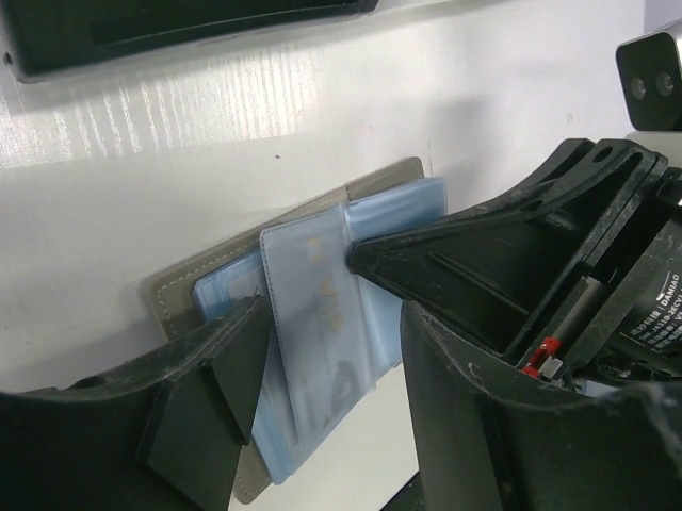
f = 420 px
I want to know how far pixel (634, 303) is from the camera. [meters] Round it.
0.17 m from the camera.
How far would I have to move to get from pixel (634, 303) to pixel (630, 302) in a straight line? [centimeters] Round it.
Close to 1 cm.
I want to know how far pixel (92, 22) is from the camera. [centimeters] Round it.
It's roughly 9 cm from the lens.
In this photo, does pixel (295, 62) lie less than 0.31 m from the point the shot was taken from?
Yes.
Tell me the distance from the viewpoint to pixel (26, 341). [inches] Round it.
Roughly 5 in from the viewpoint.
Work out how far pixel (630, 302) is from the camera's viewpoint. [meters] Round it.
Approximately 0.16 m.
